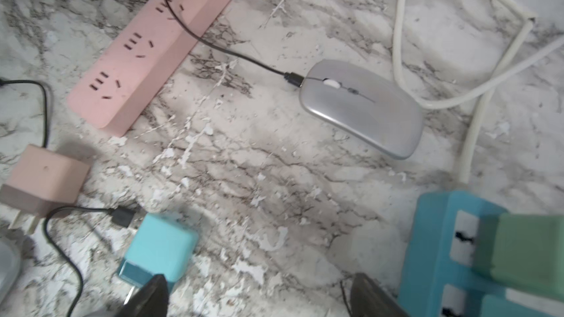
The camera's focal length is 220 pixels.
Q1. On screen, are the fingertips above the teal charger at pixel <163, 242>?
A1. No.

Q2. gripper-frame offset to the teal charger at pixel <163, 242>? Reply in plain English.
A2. You'd move 0.064 m left, 0.031 m down and 0.055 m forward.

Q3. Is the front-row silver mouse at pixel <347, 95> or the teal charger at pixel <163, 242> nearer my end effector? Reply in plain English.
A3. It would be the teal charger.

